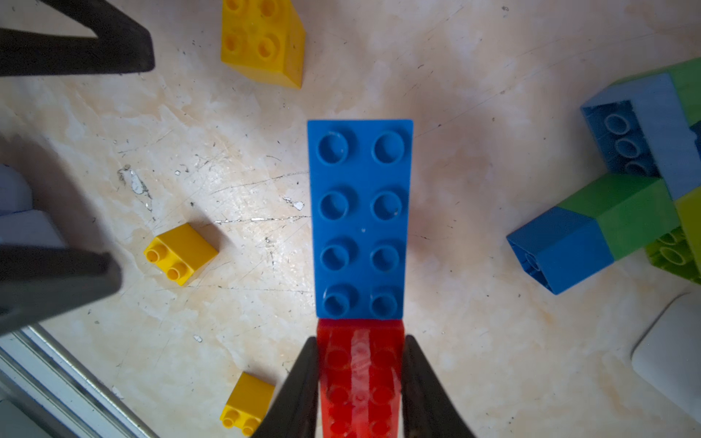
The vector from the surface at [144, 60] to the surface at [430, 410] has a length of 0.153 m.
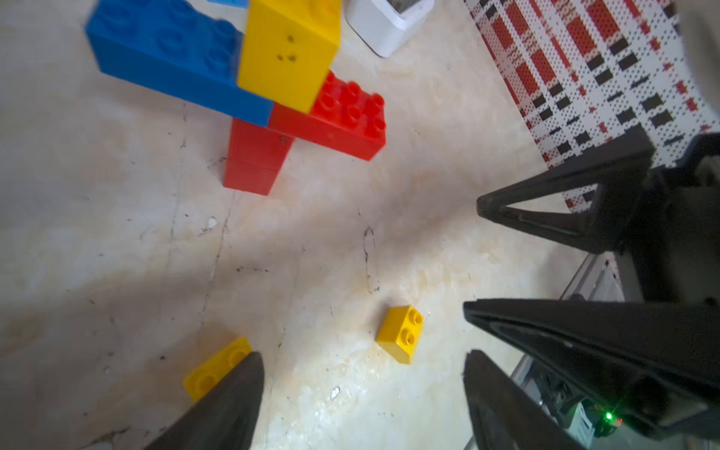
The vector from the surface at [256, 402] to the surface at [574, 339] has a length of 0.119 m.
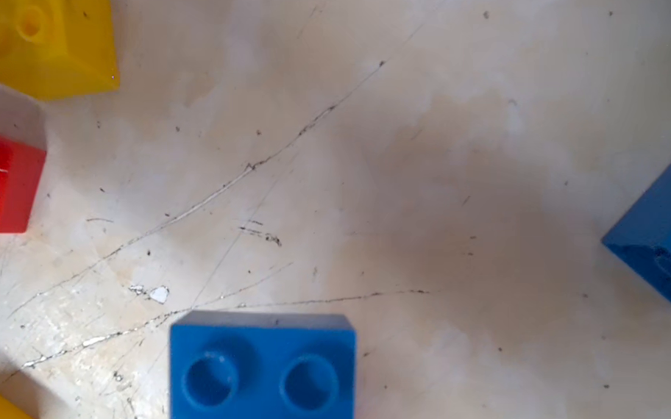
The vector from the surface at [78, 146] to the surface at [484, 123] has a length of 0.145 m.
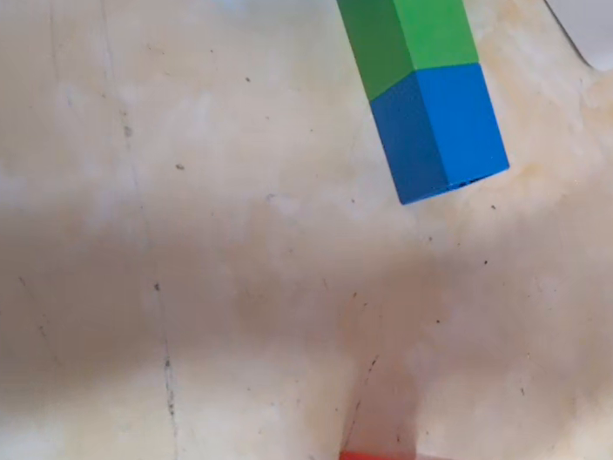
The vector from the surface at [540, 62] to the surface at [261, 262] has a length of 0.171 m.
